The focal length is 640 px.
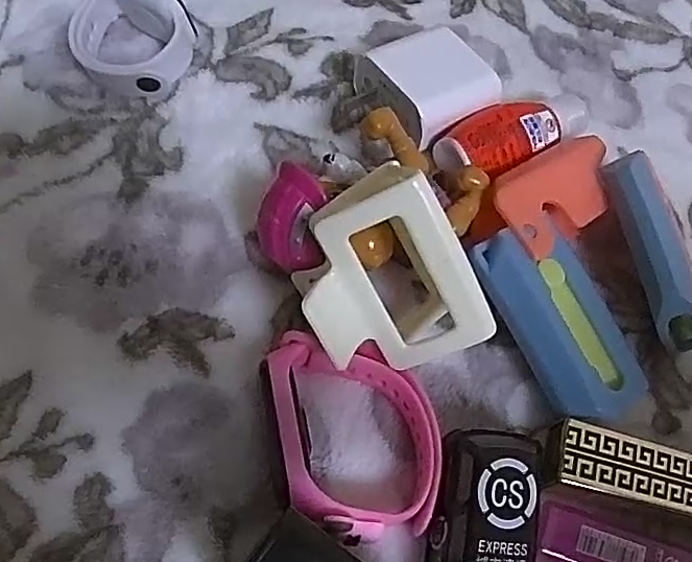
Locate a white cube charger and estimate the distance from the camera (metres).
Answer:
[434,77], 0.229 metres

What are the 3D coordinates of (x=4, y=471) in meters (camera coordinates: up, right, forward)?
(-0.058, -0.103, 0.169)

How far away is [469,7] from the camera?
29.2cm

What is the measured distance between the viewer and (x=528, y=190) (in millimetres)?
209

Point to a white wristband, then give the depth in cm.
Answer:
[133, 37], 26.2 cm

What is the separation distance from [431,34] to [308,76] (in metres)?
0.054

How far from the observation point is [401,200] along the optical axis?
0.163 meters

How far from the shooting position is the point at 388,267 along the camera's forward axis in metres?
0.203

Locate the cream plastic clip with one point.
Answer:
[399,270]

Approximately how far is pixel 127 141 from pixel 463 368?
0.483 ft

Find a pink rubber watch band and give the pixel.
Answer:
[347, 453]

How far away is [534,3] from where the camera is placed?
299 mm

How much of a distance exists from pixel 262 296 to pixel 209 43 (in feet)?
0.409

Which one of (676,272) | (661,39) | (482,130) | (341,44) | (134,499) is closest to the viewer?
(134,499)

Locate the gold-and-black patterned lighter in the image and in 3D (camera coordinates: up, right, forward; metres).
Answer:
[648,473], at (-0.054, 0.098, 0.180)

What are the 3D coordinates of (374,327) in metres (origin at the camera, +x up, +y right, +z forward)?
(-0.013, 0.008, 0.181)

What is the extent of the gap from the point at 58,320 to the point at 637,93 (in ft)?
0.893

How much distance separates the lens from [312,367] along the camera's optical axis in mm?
194

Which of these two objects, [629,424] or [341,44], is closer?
[629,424]

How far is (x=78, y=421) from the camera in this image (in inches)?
7.08

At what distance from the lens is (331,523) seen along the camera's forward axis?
0.527 feet

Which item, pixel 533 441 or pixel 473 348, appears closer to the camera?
pixel 533 441

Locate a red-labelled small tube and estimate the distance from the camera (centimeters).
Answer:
(503,130), 22.7 centimeters
